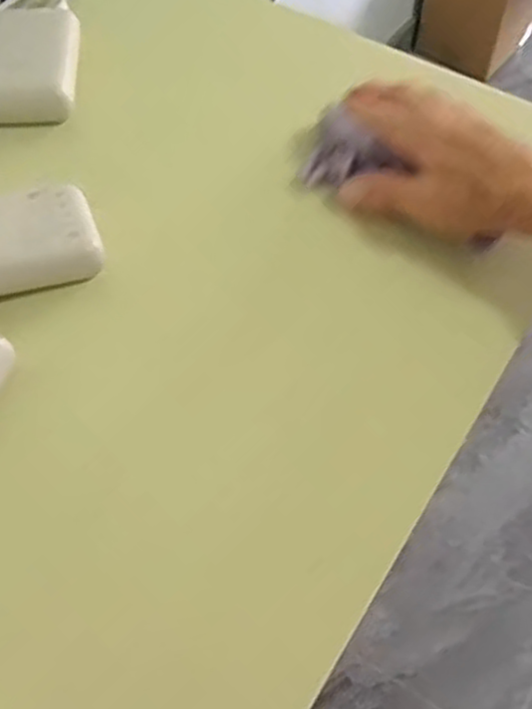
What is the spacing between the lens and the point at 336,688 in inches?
40.76

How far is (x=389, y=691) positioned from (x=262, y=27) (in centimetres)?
83.9

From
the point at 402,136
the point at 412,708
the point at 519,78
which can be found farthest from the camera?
the point at 519,78

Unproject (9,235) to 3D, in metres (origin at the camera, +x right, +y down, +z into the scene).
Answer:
(-0.140, -0.065, 0.428)

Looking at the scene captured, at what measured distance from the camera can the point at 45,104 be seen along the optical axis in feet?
1.703

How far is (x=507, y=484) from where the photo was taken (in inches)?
46.55

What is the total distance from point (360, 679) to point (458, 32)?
150.0cm

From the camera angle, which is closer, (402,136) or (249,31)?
(402,136)

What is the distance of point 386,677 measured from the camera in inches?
40.79

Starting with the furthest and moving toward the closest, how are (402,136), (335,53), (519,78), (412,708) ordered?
1. (519,78)
2. (412,708)
3. (335,53)
4. (402,136)

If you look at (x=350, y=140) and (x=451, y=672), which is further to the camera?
(x=451, y=672)

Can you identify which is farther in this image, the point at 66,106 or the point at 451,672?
the point at 451,672

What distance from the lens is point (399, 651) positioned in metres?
1.053

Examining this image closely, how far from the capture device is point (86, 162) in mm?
511

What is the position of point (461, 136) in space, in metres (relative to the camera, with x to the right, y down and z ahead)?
(0.109, -0.121, 0.428)

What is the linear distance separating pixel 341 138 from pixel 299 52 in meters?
0.116

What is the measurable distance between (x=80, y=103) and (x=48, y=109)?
2.2 centimetres

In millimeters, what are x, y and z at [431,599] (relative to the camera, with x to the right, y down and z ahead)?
(237, 350, 1099)

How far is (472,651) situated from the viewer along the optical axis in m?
1.055

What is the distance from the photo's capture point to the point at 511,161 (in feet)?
1.357

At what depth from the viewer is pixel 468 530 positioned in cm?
115.4

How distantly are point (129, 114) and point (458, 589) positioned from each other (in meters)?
0.850
